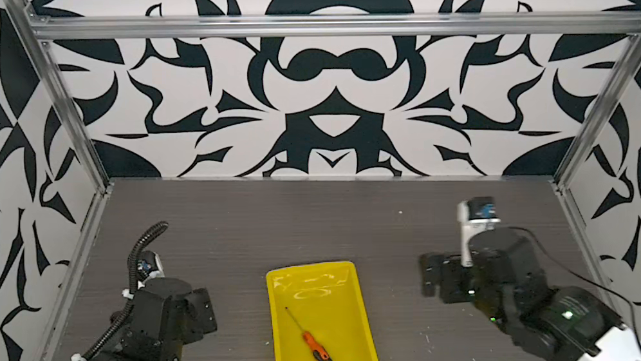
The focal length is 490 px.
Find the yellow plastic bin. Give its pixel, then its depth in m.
(324, 340), 0.946 m
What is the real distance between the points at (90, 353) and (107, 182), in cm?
80.3
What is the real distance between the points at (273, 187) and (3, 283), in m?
0.630
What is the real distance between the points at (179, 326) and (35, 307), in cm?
58.4
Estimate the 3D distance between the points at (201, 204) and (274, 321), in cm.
47.6
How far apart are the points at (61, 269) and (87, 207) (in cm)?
19.8
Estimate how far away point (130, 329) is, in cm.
57.3
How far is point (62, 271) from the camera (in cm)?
112.4
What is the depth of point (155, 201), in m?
1.269
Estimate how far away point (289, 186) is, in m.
1.246
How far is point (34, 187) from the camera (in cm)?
100.7
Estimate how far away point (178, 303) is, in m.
0.581
